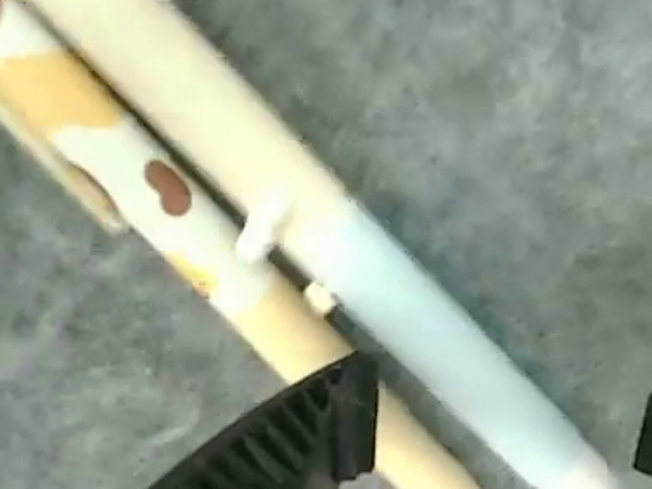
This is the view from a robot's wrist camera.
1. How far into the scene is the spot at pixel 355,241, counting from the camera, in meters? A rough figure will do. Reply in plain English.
The spot at pixel 355,241 lies at roughly 0.11 m from the camera.
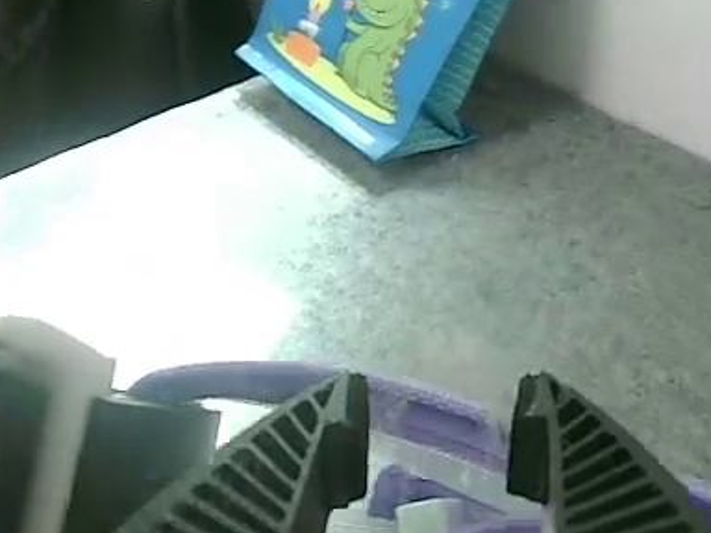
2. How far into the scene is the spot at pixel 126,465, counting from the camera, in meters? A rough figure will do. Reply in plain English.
The spot at pixel 126,465 lies at roughly 0.13 m from the camera.
